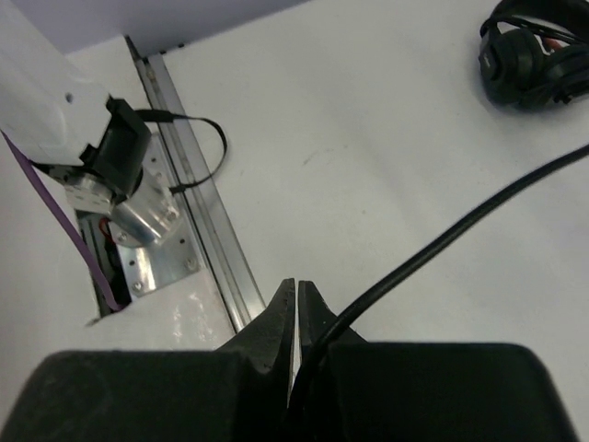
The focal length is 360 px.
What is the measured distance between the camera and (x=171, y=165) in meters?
0.452

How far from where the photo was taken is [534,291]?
38.2 centimetres

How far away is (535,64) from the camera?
0.412 metres

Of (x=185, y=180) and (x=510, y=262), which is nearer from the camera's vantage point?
(x=510, y=262)

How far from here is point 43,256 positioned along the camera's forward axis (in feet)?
1.375

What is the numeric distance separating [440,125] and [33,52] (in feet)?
1.389

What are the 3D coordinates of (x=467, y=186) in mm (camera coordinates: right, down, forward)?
(202, -44, 430)

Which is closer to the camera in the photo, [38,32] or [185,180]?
[38,32]

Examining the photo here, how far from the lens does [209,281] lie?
15.50 inches

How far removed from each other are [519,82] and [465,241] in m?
0.201

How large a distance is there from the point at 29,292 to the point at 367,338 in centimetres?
37.8

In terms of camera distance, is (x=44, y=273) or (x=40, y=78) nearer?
(x=40, y=78)

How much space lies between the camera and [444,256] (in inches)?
15.75

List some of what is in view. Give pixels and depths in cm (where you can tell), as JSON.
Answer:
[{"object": "mount bracket", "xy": [138, 212], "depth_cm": 36.9}, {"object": "cable", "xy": [442, 244]}]

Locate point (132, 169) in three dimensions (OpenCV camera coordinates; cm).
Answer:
(-14.5, -4.7, 31.4)

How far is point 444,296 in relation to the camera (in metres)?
0.384

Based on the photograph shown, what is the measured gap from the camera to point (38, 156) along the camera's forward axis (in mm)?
264

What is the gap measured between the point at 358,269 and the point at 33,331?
0.360 metres
